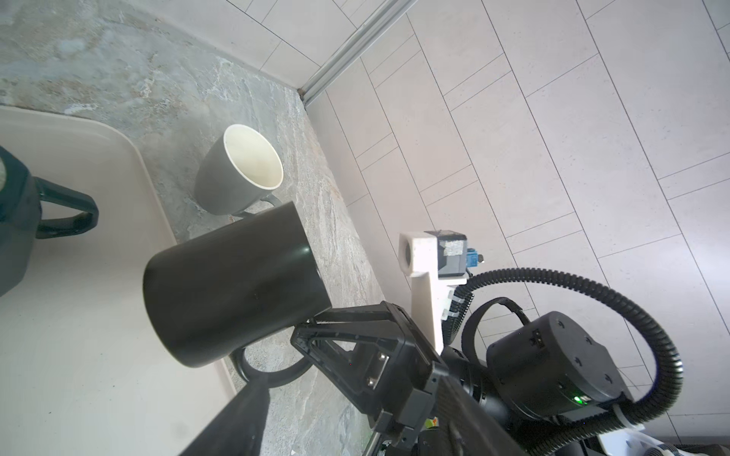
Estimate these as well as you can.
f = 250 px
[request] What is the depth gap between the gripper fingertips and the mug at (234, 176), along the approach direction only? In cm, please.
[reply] 22.6 cm
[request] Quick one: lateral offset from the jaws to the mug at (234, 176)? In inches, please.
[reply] left 5.4 in
